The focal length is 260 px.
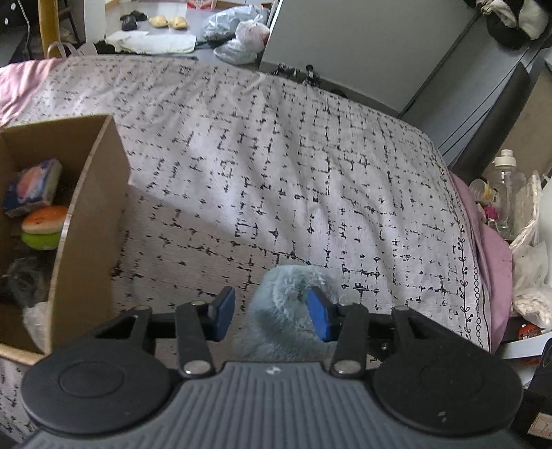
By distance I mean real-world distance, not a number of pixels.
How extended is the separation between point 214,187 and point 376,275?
0.206 m

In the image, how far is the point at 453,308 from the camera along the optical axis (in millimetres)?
282

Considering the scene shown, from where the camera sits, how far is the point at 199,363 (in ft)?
0.199

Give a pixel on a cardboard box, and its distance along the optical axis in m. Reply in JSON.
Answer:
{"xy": [90, 221], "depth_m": 0.141}

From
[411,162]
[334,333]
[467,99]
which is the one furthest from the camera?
[467,99]

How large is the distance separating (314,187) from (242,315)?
179 millimetres

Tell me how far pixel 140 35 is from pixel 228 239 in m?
1.719

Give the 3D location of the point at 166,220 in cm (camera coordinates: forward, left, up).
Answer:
(23.8, 10.4, 1.0)

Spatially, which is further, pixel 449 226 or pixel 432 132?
pixel 432 132

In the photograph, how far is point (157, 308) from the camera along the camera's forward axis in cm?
19.2

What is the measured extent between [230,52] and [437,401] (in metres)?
1.482

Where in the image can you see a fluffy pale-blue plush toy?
[281,307]

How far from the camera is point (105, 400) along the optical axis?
1.56 inches

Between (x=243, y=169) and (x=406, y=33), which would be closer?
(x=243, y=169)

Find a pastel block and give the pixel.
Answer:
[32,186]

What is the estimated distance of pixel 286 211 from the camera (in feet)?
0.934

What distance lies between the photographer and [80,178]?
0.130m

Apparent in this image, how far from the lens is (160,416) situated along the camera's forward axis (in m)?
0.040

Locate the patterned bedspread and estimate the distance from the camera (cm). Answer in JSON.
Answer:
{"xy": [276, 165], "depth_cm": 30.8}

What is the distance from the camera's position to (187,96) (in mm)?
334

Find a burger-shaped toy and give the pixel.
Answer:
(43, 226)

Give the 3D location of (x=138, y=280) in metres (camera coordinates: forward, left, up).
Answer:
(0.199, 0.117, -0.044)
